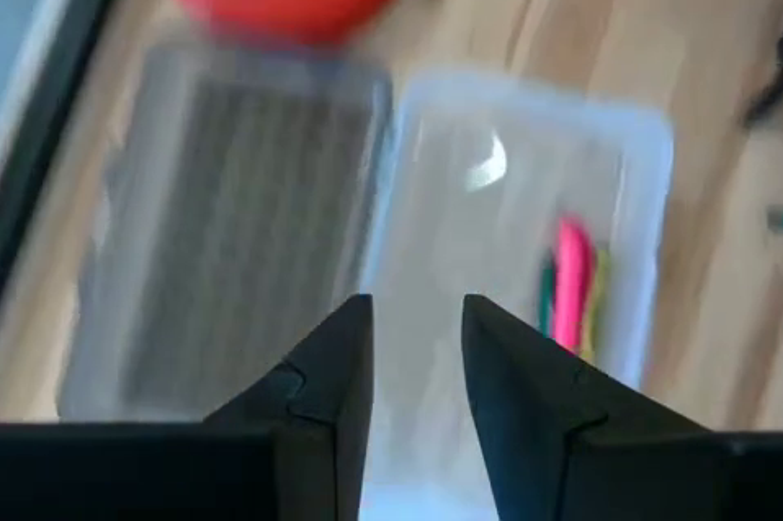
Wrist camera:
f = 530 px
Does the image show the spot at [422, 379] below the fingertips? yes
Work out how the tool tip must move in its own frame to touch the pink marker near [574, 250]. right 0.090 m, down 0.045 m and forward 0.153 m
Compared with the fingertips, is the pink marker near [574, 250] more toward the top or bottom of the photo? top
